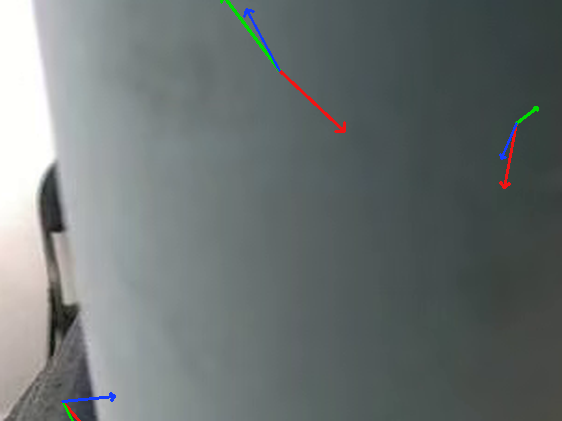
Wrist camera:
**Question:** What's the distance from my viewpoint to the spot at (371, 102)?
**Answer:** 43 millimeters

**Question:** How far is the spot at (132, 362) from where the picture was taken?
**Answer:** 57 millimeters

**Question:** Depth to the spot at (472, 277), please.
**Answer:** 47 millimeters

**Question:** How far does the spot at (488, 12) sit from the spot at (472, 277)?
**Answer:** 16 millimeters

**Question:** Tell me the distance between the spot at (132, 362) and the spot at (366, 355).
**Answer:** 18 millimeters

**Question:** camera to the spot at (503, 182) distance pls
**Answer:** 44 millimeters

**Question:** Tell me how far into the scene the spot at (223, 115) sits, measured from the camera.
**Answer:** 45 millimeters

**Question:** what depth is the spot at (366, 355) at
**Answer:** 50 millimeters

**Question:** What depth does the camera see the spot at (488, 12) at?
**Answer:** 40 millimeters

